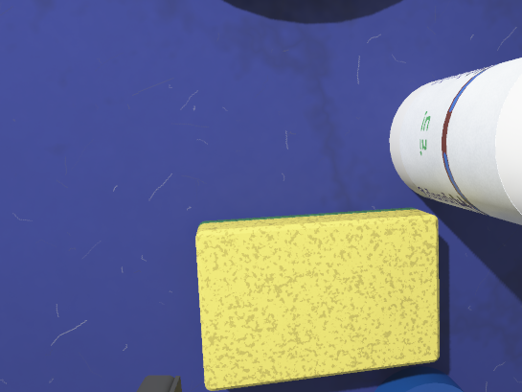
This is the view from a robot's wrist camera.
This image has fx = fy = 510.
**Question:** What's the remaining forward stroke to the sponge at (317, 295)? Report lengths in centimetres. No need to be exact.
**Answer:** Roughly 8 centimetres.

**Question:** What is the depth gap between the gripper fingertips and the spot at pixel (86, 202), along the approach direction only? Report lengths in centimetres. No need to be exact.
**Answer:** Roughly 10 centimetres.

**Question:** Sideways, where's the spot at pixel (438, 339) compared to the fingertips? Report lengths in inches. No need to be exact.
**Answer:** Right by 2 inches.

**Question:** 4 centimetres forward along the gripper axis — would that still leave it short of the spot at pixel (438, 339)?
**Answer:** Yes.

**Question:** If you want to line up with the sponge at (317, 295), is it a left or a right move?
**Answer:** Left.

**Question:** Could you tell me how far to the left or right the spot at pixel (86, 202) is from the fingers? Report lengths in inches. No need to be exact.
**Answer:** Left by 4 inches.

